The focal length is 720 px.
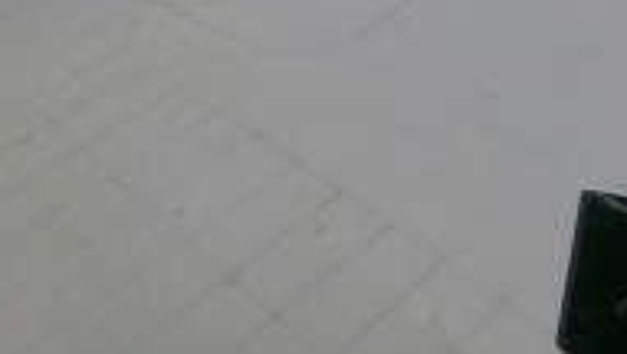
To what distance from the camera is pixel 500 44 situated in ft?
0.951

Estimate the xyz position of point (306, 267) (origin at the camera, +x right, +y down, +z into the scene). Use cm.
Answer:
(-0.3, 2.6, 20.9)

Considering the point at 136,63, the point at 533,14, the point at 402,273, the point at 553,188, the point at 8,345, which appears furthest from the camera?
the point at 533,14

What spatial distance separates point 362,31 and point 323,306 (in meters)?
0.135

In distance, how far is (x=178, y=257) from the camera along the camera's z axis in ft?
0.686

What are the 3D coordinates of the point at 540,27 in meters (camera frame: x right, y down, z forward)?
(0.087, -0.058, 0.298)

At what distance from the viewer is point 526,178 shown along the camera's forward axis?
238mm

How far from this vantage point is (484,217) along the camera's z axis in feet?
0.738

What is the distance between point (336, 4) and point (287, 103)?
0.223 feet

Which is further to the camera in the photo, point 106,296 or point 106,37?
point 106,37

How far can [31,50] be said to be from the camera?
28.4cm

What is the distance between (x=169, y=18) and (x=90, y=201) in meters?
0.109

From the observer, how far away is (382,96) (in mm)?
266

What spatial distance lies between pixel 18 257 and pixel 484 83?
0.570ft

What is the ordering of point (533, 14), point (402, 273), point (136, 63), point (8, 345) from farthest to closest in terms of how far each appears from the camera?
point (533, 14)
point (136, 63)
point (402, 273)
point (8, 345)

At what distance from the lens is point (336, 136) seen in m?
0.250

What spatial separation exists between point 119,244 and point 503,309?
11.1 cm

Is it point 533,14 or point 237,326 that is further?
point 533,14

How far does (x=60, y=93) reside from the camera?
264 millimetres

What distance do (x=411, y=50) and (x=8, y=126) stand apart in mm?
156

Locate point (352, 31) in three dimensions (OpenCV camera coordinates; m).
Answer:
(0.015, -0.058, 0.295)

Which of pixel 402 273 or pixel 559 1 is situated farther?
pixel 559 1

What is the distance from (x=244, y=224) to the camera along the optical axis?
219 millimetres
